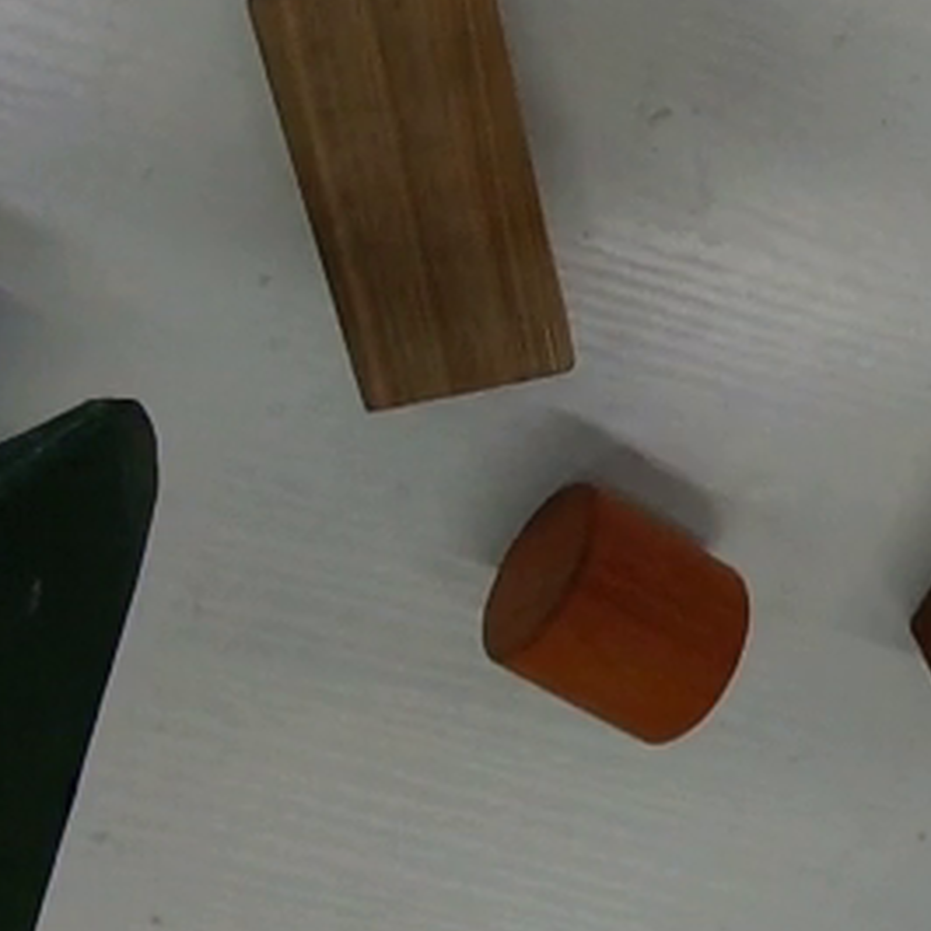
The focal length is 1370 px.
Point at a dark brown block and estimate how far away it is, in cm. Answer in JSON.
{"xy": [379, 47], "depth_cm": 17.1}
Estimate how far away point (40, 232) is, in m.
0.190
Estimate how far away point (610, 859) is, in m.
0.244
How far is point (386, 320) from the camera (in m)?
0.185
